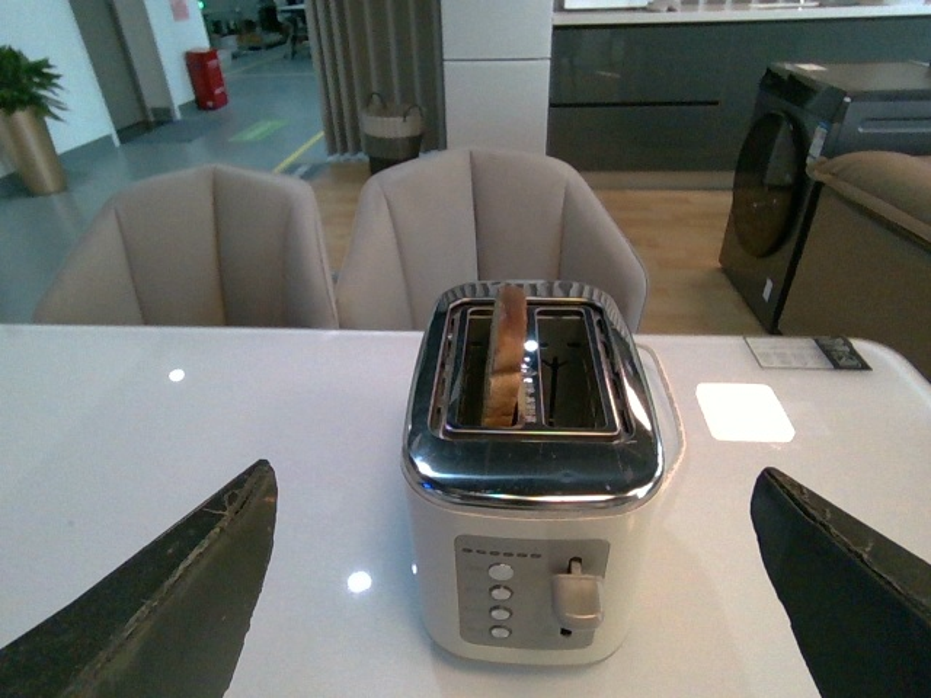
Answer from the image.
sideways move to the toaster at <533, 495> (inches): right 1
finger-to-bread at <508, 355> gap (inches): 10
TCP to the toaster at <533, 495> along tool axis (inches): 6
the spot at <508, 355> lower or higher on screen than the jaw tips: higher
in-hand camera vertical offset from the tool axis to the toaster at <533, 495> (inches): down 6
